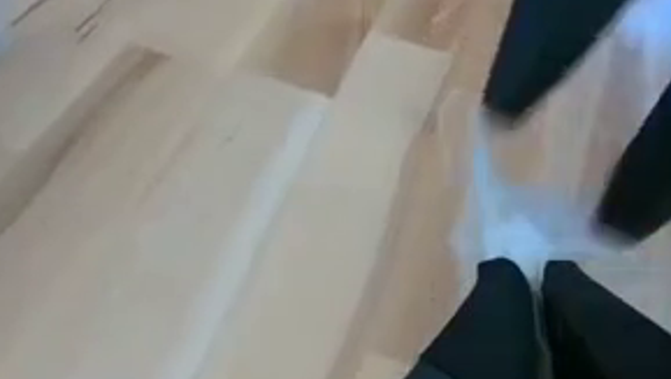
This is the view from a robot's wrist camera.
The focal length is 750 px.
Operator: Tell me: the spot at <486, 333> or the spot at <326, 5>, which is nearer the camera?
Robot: spot at <486, 333>
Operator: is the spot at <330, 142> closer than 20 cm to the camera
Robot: No.
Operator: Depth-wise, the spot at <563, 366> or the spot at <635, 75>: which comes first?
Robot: spot at <563, 366>
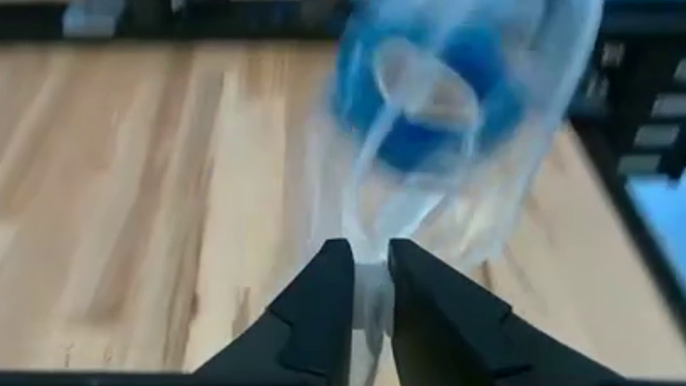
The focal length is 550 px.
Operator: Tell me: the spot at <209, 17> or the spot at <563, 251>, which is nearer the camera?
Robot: spot at <563, 251>
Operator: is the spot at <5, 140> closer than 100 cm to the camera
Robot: Yes.
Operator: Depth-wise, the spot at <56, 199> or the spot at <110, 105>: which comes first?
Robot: spot at <56, 199>
